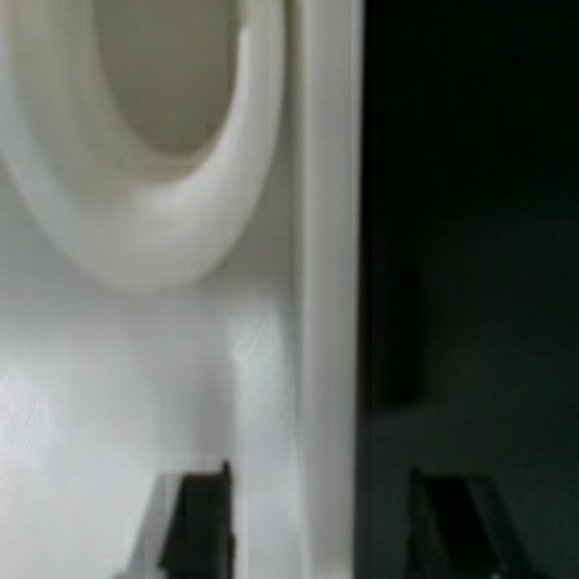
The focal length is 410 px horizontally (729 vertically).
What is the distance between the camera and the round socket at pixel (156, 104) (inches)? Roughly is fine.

Approximately 3 in

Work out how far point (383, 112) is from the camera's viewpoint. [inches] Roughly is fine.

Approximately 3 in

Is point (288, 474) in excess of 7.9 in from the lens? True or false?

False

